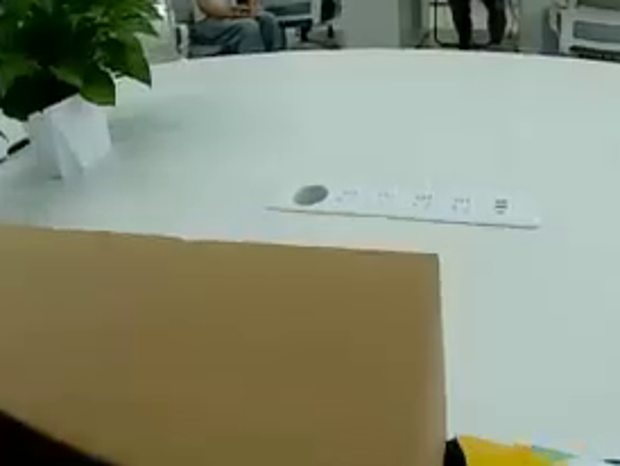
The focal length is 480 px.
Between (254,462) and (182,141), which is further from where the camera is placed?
(182,141)

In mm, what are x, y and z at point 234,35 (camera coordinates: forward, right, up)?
(2609, -485, 1137)

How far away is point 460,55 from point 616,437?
2.666 ft

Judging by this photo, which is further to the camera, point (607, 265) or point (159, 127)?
point (159, 127)

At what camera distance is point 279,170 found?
0.590m

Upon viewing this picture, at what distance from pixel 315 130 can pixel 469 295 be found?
380 mm

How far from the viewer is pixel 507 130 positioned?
1.931 ft

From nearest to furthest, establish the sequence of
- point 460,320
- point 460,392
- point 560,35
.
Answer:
1. point 460,392
2. point 460,320
3. point 560,35

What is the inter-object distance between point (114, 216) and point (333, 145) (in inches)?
11.86

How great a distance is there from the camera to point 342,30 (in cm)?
298.7

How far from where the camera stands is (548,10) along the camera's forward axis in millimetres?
2253

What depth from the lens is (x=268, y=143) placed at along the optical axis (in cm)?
66.2

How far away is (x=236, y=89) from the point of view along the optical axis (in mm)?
880

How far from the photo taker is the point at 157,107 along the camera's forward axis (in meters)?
0.884

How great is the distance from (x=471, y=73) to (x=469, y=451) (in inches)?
31.66

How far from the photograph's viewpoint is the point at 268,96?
81.9cm

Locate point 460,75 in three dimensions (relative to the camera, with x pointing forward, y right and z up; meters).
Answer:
(0.782, 0.258, 0.281)

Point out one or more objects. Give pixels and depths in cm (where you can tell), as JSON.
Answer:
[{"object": "lid", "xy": [182, 354]}, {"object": "white table", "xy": [569, 286], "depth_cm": 35.4}, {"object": "potted plant", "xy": [62, 50], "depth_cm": 57.9}, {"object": "power strip", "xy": [397, 204], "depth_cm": 49.2}]
